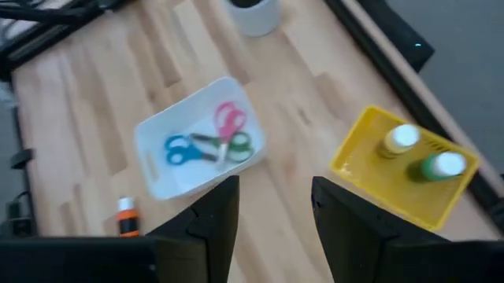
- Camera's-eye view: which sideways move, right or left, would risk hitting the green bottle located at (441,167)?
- Right.
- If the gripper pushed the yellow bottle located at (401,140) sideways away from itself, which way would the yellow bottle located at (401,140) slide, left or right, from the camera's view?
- Right.
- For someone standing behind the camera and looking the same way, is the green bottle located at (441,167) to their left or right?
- Right.
